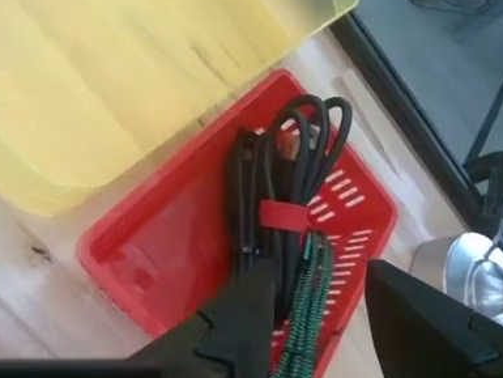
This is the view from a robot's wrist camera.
I need to move sideways to line up with the red basket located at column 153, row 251, and the move is eight centimetres left.
The distance separating the yellow bin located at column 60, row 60 from the fingertips is nineteen centimetres.
For the fingertips to be even with the red basket, the arm must advance ten centimetres.
